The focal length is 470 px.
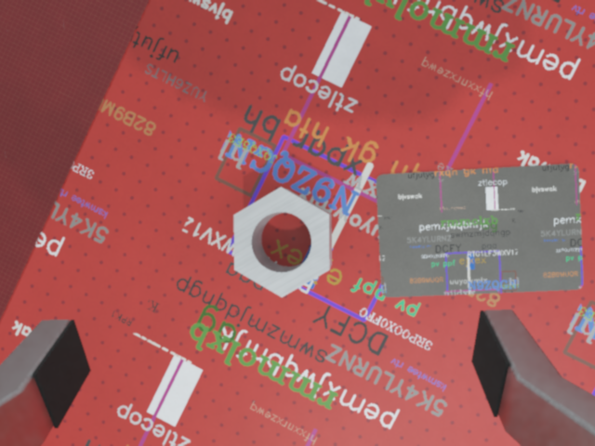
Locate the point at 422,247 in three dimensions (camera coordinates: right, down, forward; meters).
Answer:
(0.054, 0.011, 0.203)

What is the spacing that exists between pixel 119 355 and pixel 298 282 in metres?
0.095

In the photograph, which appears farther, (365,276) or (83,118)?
(83,118)

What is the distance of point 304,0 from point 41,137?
1199mm

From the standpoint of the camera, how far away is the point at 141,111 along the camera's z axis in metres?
0.218

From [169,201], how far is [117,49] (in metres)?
1.123

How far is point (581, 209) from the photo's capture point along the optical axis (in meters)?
0.195

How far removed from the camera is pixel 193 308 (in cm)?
21.7

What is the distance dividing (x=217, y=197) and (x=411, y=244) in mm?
89

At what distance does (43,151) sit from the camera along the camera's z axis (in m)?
1.217

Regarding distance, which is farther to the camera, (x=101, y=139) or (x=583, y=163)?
(x=101, y=139)

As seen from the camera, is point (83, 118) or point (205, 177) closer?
point (205, 177)

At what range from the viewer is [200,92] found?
214mm

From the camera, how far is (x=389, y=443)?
207 mm

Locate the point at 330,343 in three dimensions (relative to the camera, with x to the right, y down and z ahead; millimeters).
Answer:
(15, 53, 210)

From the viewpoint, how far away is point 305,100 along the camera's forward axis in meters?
0.209

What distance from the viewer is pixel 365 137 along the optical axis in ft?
0.675
